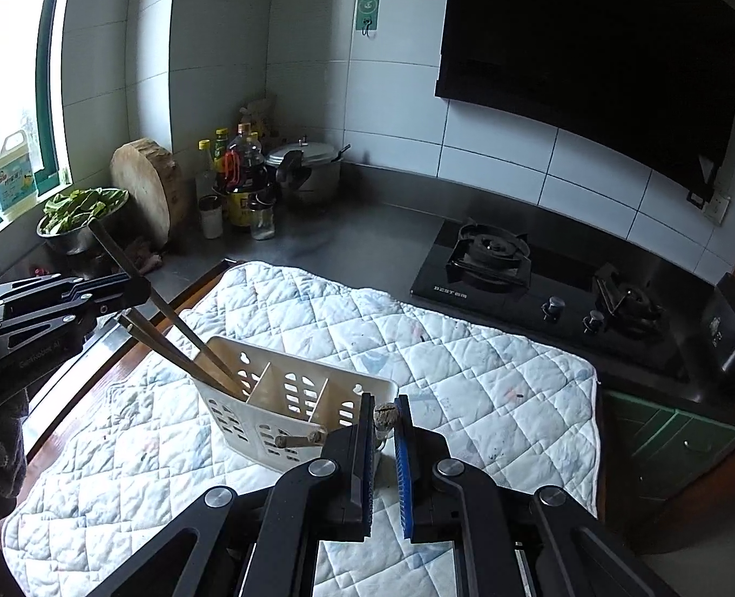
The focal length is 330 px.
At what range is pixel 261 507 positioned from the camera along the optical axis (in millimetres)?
68

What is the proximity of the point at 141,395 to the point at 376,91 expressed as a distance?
1.00 metres

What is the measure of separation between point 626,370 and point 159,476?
844mm

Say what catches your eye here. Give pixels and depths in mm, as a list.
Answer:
- white holder [294,401]: 347 mm
- quilted cloth [435,343]: 532 mm

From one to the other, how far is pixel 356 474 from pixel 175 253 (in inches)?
33.74

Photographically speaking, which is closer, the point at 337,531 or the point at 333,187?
the point at 337,531

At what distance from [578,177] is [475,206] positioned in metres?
0.34

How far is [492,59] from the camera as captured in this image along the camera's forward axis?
2.160 feet

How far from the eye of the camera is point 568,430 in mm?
397

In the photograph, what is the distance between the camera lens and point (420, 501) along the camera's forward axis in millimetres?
70

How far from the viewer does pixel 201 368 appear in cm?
27.0

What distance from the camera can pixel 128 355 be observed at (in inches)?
18.35

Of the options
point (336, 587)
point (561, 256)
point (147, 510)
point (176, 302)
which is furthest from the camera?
point (561, 256)

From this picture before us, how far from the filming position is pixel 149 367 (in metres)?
0.44

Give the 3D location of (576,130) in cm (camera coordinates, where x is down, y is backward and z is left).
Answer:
(-46.4, -68.2, -55.2)

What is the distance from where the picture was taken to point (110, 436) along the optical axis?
33.5 cm

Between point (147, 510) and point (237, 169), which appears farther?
point (237, 169)

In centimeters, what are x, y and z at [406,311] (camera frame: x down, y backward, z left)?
(2.3, -59.0, -6.9)
